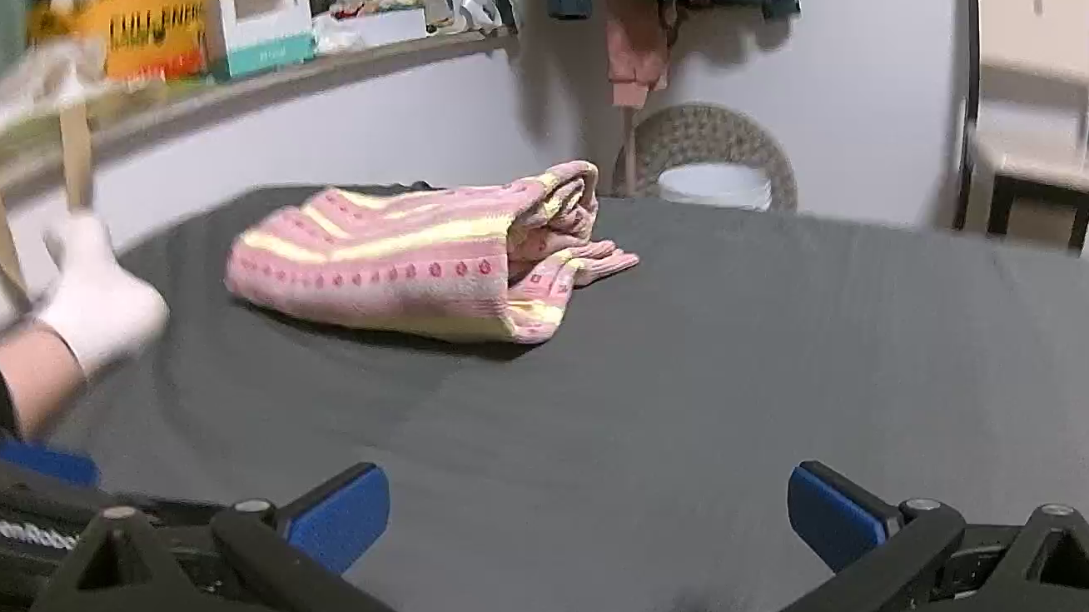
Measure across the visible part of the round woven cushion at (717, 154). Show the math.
Real size ≈ 41.7 cm
Edge pixels: (635, 145), (789, 163)
Size in the image = √((789 − 635)² + (163 − 145)²) = 155 px
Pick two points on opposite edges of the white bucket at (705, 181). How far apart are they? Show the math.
Real size ≈ 23.7 cm
Edge pixels: (659, 178), (770, 189)
Size in the image = √((770 − 659)² + (189 − 178)²) = 112 px
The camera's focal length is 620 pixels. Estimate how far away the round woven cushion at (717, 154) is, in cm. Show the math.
Distance = focal length × real size / size in the image = 620 × 41.7 / 155 = 166.8 cm
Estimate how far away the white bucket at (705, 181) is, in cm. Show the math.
Distance = focal length × real size / size in the image = 620 × 23.7 / 112 = 131.2 cm
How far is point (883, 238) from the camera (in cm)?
44.2
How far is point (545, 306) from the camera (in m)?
0.359
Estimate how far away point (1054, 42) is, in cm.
101.6
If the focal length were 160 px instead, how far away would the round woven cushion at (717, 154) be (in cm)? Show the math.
Distance = focal length × real size / size in the image = 160 × 41.7 / 155 = 43.0 cm
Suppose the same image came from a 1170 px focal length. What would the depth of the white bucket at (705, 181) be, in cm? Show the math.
Distance = focal length × real size / size in the image = 1170 × 23.7 / 112 = 247.6 cm
